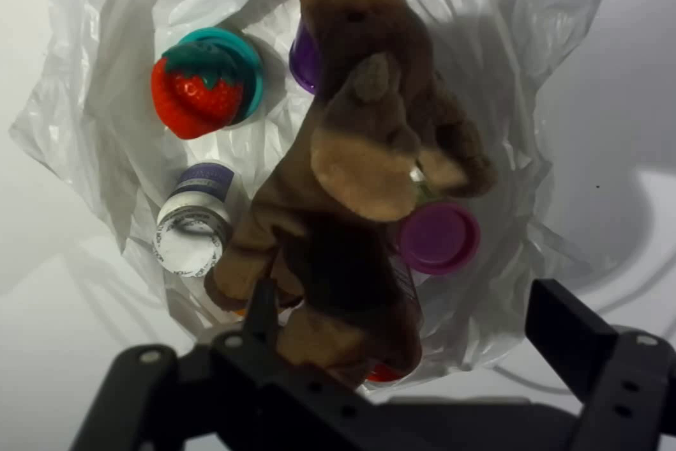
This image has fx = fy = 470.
Input: open gripper how much for the strawberry @ 193,103? In cm, please.
Output: 4.1 centimetres wide.
Input: Who's farther from the camera here, the pink-lidded cup @ 438,239 or the strawberry @ 193,103?
Output: The pink-lidded cup is the more distant one.
Input: How far away from the viewer does the white bottle @ 187,243 sit? In cm, please.
Output: Looks like 26.1 centimetres.
Input: how far away is the strawberry @ 193,103 from the open white plastic bag @ 499,304
In cm, please.
Output: Close to 21.5 centimetres.
